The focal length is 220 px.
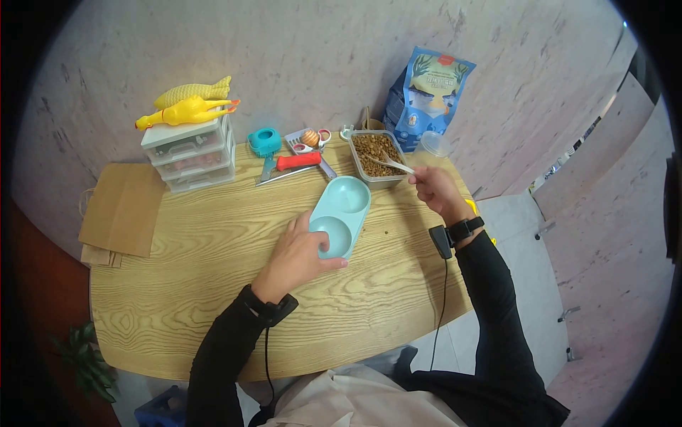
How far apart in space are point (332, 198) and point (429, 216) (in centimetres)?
25.9

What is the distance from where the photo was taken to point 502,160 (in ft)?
3.764

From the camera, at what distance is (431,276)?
0.463 metres

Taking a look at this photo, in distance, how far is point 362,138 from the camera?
1.830ft

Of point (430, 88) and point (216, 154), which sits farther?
point (430, 88)

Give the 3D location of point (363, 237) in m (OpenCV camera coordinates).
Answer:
(0.036, 0.065, 0.483)

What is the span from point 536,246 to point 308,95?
7.628ft

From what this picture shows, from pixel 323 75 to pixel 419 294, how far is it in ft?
1.848

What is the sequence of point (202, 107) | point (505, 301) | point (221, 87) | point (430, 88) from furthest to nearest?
point (430, 88)
point (221, 87)
point (202, 107)
point (505, 301)

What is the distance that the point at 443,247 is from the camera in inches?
15.89

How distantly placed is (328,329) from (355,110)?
1.861 ft

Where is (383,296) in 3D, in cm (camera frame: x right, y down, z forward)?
(7.7, 18.4, 42.7)

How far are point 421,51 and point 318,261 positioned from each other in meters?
0.493

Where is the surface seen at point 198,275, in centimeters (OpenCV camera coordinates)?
(-31.2, 14.2, 36.7)

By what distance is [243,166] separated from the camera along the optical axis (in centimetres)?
53.0

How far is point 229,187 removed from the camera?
494 millimetres

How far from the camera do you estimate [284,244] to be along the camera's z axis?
35.6 cm

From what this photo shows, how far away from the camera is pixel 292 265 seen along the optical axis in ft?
1.080

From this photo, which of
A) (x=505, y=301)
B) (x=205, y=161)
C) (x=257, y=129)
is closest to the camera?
(x=505, y=301)

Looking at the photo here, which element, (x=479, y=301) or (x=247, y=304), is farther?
(x=479, y=301)

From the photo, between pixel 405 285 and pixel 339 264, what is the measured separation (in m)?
0.161

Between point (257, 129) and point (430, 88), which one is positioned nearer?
point (430, 88)

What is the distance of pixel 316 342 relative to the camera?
1.183 feet
